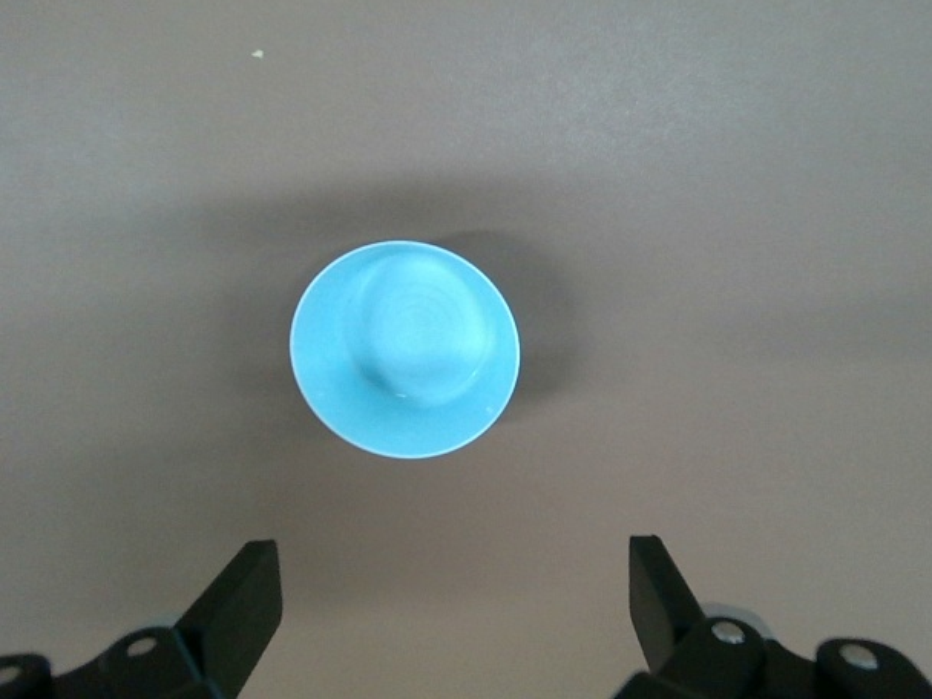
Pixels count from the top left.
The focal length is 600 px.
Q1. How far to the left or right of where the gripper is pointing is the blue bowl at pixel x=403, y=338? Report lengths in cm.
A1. About 4.1 cm to the left.

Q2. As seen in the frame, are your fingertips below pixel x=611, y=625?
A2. Nope.

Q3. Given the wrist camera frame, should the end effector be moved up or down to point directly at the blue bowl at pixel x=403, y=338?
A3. That's a move up.

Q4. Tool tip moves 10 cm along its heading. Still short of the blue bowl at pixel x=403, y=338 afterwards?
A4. yep

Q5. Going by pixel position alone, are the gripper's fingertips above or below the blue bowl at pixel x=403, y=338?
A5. The gripper's fingertips appear below the blue bowl at pixel x=403, y=338 in the 2D image.

